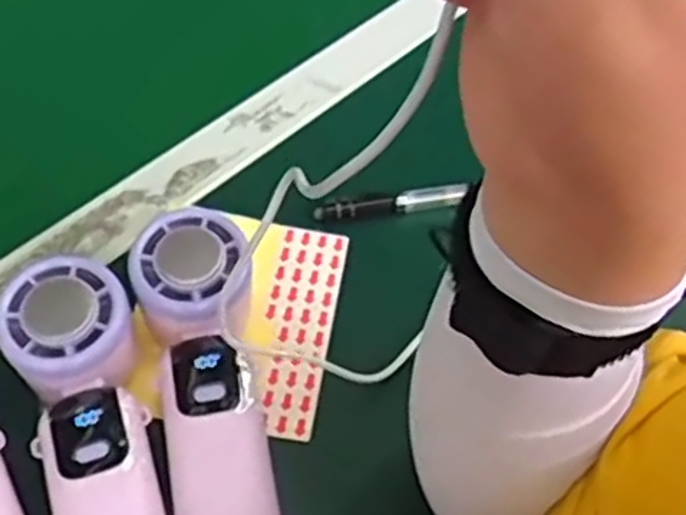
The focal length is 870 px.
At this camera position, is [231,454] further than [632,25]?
Yes

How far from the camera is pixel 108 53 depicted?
0.740 metres

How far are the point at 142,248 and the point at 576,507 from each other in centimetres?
22.2

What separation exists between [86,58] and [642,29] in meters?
0.667

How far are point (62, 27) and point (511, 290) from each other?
609mm

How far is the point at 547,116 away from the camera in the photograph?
16.4cm

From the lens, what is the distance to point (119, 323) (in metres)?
0.392

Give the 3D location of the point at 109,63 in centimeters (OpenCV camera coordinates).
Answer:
(-20.0, -16.7, 74.4)

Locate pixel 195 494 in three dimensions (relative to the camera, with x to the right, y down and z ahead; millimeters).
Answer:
(-62, 99, 368)

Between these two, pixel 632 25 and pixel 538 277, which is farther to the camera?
pixel 538 277

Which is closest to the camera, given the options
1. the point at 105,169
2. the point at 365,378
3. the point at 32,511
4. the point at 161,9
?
the point at 32,511

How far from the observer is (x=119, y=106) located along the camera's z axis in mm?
760

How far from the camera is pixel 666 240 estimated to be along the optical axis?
19.7cm

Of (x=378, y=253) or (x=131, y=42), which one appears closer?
(x=378, y=253)

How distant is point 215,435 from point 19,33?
0.502m

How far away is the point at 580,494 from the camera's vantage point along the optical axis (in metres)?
0.295

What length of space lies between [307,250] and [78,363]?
141 mm

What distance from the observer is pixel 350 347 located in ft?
1.425

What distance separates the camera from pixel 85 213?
1.577 feet

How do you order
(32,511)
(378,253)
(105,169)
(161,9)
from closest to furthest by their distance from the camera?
1. (32,511)
2. (378,253)
3. (161,9)
4. (105,169)

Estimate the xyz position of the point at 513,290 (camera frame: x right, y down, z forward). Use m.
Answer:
(0.046, 0.009, 0.231)

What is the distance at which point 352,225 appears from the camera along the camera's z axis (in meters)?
0.477
